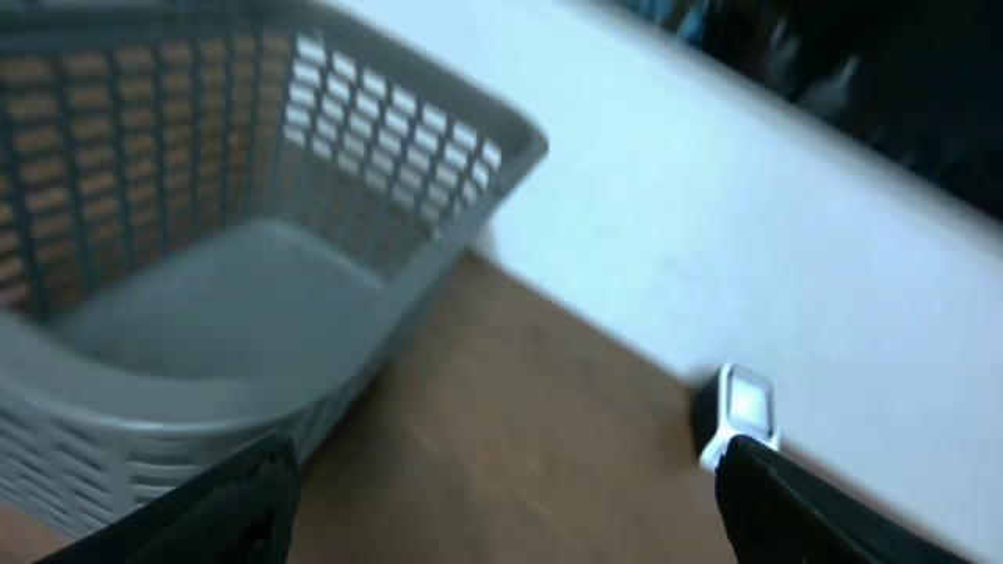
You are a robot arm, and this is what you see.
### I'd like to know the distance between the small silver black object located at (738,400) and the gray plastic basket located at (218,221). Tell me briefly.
Looks like 63.9 cm.

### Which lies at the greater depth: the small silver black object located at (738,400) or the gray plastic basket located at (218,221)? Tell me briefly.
The small silver black object.

